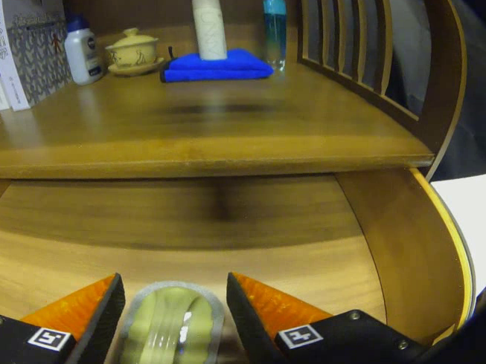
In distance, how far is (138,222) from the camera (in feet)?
0.737

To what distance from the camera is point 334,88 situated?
0.902 feet

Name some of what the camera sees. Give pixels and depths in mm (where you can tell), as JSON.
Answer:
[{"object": "white glare", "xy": [479, 225]}, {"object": "blue cloth", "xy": [217, 66], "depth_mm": 269}]

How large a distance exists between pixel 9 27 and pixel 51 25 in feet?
0.331

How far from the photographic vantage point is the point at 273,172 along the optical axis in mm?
146

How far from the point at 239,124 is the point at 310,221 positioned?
141mm

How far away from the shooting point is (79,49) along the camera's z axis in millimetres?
231

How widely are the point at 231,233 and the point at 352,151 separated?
138 millimetres

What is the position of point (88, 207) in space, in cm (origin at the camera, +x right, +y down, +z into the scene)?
(-16.9, 3.4, 23.1)

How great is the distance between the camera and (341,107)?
21.9 centimetres

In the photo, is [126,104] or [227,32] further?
[227,32]

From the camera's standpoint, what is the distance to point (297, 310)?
0.328 feet

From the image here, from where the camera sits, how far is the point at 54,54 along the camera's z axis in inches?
9.49

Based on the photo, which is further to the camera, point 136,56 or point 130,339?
point 136,56

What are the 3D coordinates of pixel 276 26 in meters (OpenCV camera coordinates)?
(0.072, -0.261, 0.294)

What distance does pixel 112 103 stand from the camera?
0.686 ft

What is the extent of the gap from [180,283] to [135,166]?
11.6 centimetres

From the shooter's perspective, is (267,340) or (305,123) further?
(305,123)
